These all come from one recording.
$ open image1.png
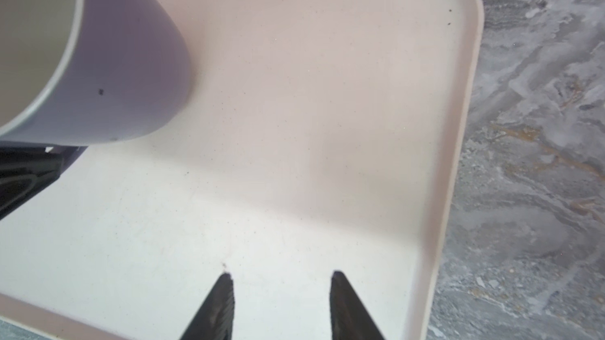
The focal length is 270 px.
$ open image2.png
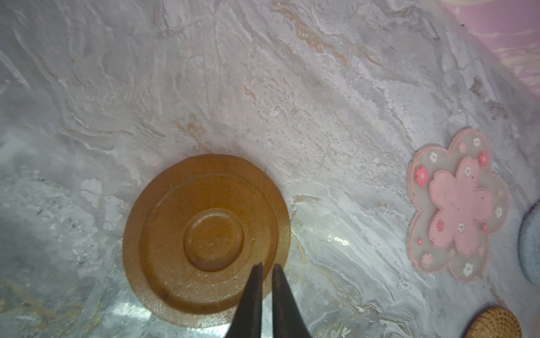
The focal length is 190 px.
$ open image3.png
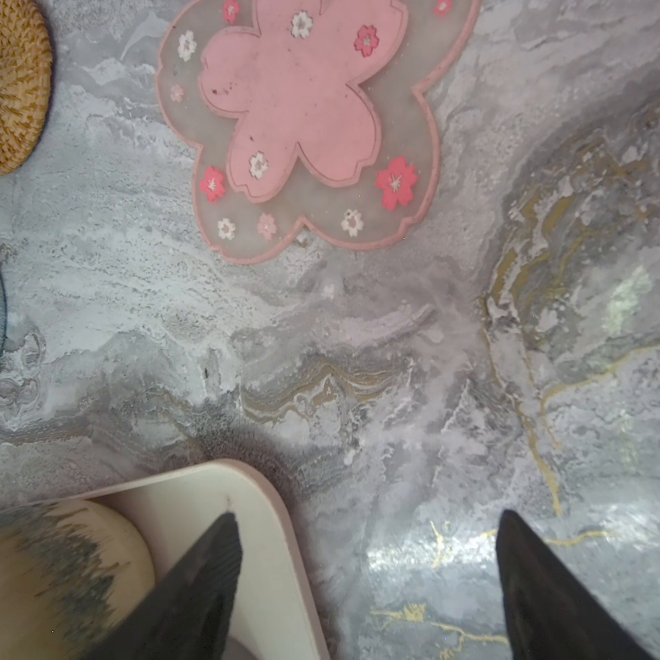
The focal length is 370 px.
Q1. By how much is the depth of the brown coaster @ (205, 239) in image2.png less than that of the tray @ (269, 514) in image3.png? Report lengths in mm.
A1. 44 mm

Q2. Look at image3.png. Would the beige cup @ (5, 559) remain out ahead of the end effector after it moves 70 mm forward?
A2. no

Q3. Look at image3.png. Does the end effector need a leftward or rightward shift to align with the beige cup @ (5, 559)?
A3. left

